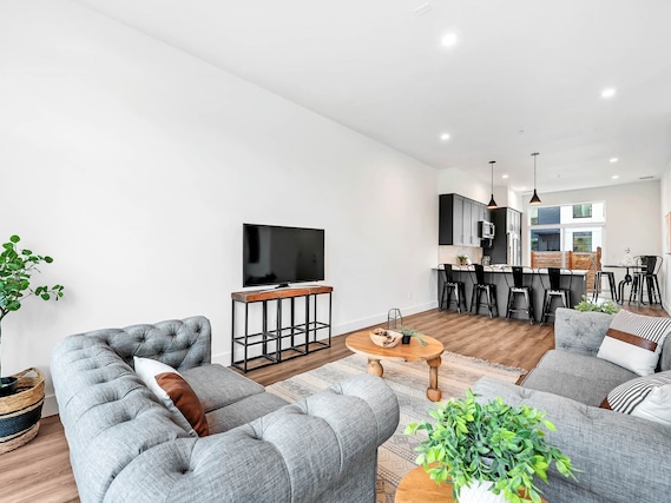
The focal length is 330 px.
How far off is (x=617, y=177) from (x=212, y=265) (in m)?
9.87

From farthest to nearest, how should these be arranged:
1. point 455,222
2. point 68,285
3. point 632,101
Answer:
1. point 455,222
2. point 632,101
3. point 68,285

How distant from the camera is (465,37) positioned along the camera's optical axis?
2.99 meters

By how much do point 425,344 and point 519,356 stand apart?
1907 mm

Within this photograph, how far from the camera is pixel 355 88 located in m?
3.93

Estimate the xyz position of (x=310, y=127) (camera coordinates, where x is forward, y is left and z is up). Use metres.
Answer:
(4.51, 0.35, 1.69)

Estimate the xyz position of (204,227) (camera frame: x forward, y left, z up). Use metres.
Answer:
(3.35, 1.35, 0.24)

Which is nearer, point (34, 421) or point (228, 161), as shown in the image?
point (34, 421)

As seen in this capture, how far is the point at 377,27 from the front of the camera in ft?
9.43

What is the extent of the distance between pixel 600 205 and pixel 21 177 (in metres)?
12.5

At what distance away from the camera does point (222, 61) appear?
3366 mm

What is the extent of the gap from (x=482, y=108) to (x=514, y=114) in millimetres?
551

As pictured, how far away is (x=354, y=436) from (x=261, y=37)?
10.8 ft

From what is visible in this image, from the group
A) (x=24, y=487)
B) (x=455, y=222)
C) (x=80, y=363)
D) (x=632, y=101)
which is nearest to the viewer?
(x=80, y=363)

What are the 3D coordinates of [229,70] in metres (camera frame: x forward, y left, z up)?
(3.52, 1.15, 1.96)

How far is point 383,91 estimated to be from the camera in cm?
400

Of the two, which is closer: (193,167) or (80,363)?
(80,363)

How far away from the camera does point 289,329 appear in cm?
398

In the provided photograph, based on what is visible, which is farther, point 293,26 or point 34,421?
point 293,26

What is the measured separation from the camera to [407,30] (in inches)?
114

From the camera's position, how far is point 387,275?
19.4 ft

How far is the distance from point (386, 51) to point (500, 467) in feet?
11.3

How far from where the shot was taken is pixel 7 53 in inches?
89.7
